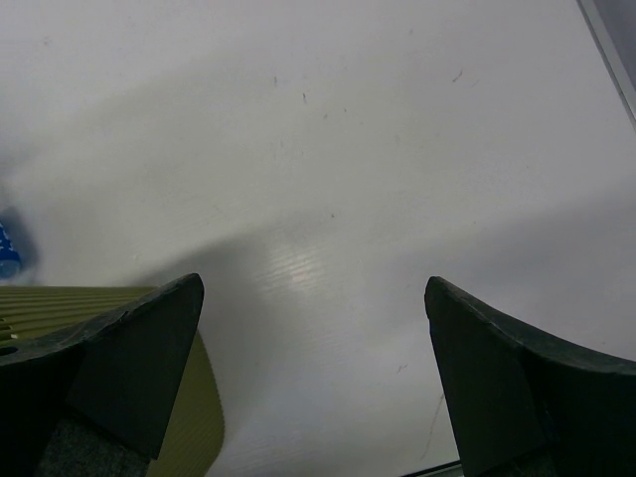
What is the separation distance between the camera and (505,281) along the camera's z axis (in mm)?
349

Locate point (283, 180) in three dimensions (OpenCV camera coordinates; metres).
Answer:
(-0.042, -0.054, 0.383)

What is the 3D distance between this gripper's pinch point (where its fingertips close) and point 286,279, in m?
0.23

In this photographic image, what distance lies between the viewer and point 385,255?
0.37 m

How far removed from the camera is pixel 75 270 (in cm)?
41.1

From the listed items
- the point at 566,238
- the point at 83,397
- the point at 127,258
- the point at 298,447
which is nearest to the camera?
the point at 83,397

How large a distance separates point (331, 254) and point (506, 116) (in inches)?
8.11

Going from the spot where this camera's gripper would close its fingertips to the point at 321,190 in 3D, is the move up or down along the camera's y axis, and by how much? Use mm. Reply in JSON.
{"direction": "up", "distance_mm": 63}

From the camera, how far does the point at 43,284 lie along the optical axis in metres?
0.41

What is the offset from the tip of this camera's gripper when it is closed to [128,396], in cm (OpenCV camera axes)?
(-4.4, 2.1, -5.2)

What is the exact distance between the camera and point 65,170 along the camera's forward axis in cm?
41.9

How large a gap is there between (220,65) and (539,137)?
0.32 m

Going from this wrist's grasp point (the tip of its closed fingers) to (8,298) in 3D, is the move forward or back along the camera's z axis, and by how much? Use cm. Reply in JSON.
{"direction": "forward", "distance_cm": 7.1}

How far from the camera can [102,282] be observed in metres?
0.41

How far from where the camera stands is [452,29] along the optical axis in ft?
1.21

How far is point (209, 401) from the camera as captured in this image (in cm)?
35.5

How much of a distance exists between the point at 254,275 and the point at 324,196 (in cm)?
10.3

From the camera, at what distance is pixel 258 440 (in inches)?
14.71

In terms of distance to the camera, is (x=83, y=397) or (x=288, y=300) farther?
(x=288, y=300)

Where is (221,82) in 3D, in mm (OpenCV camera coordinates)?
(-109, -157, 398)

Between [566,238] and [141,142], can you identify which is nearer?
[566,238]

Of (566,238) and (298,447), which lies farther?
(298,447)

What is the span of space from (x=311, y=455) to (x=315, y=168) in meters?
0.27

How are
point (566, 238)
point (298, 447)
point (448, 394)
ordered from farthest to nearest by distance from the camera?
point (298, 447) → point (566, 238) → point (448, 394)

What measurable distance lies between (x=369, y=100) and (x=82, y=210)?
32.1cm

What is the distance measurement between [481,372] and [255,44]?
393 mm

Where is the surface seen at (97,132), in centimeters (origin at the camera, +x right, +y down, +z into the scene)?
(-24.7, -11.1, 41.6)
